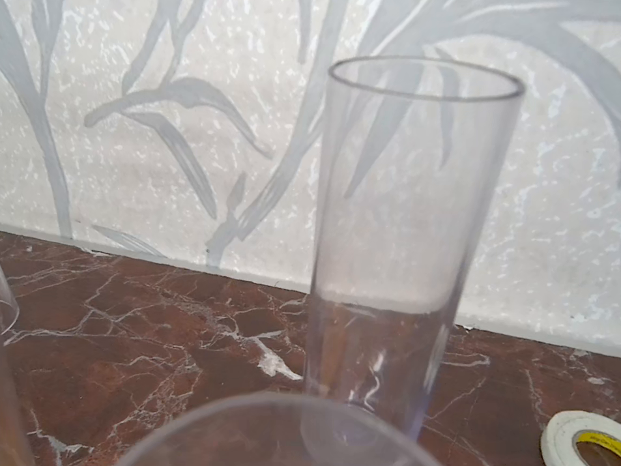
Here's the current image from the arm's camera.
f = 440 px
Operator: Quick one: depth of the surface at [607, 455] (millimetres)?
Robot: About 310 mm.
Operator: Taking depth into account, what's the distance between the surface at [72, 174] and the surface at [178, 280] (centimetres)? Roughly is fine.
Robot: About 19 cm.
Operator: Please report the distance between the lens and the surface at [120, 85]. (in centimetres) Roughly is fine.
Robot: About 45 cm.
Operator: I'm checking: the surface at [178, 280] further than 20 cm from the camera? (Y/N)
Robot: Y.
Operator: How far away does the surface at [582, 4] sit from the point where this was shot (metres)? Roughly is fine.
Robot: About 0.35 m.
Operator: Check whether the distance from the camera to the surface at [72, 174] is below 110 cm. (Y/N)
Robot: Y.
